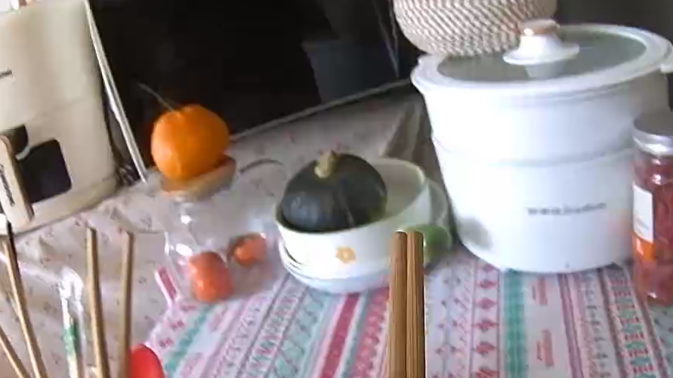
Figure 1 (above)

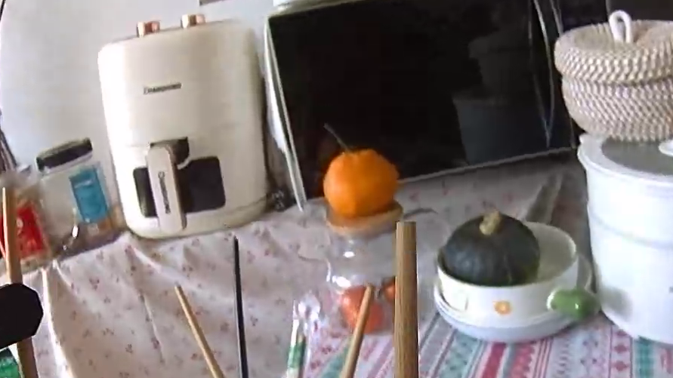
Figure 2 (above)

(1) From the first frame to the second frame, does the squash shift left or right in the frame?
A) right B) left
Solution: A)
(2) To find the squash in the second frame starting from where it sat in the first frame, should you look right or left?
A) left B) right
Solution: B)
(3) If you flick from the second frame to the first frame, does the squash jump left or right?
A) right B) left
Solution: B)
